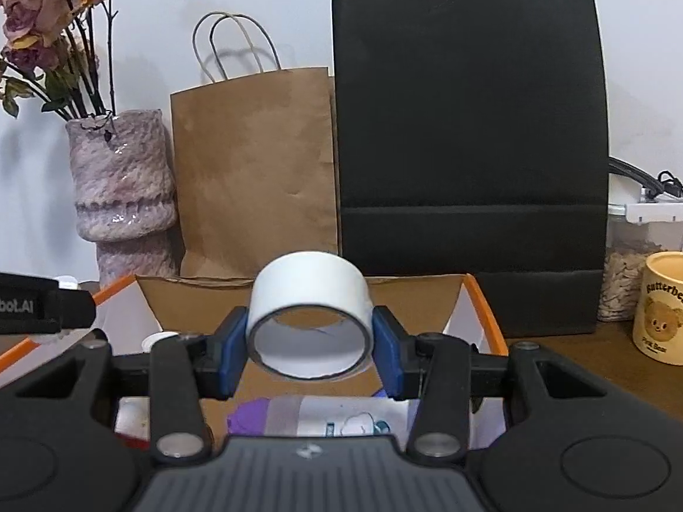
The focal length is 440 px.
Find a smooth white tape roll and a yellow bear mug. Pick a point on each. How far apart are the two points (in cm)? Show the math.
Smooth white tape roll: at (308, 278), depth ≈ 13.3 cm
Yellow bear mug: at (670, 294), depth ≈ 27.2 cm
Gap across the image ≈ 30.8 cm
Depth gap = 27.2 - 13.3 = 13.9 cm
Straight-line distance = √(gap across the image² + depth gap²) = √(30.8² + 13.9²) = 33.8 cm
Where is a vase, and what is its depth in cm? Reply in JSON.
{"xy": [125, 188], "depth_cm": 47.2}
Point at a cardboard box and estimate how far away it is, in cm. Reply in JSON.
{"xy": [138, 307], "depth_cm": 41.4}
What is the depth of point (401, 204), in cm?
39.4
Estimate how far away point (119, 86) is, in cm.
57.4
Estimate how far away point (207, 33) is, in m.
0.52
